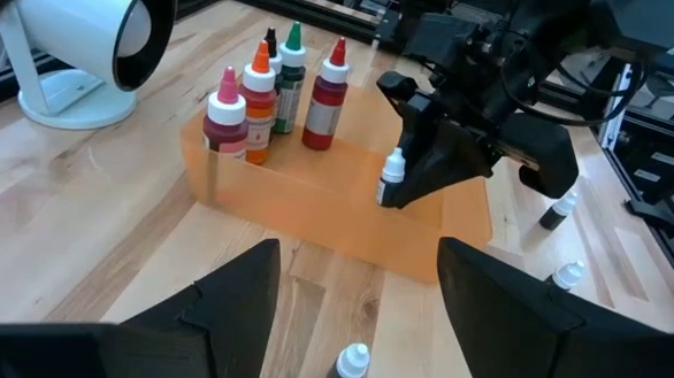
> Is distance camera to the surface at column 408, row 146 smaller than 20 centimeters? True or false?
False.
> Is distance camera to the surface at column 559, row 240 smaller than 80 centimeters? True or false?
True.
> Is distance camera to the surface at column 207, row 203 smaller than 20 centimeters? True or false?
False.
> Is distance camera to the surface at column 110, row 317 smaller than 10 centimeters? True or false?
False.
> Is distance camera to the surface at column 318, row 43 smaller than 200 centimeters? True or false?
True.
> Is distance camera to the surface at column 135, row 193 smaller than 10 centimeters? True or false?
False.
